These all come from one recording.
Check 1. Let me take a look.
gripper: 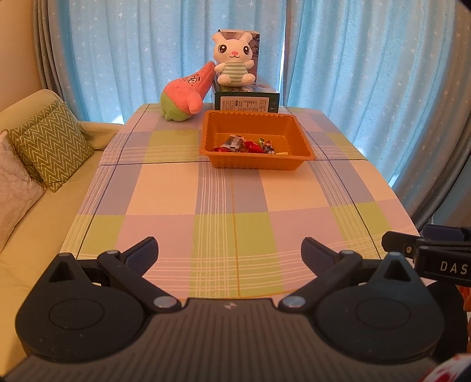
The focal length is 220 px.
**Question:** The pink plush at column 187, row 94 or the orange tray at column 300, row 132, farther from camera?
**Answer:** The pink plush is further away.

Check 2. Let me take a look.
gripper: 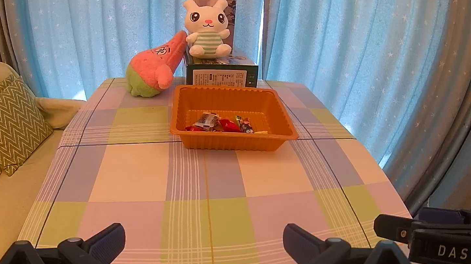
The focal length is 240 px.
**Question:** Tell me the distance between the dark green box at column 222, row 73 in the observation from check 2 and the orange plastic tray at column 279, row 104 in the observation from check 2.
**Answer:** Looks like 18.2 cm.

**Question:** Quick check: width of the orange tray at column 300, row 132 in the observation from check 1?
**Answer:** 27.2 cm

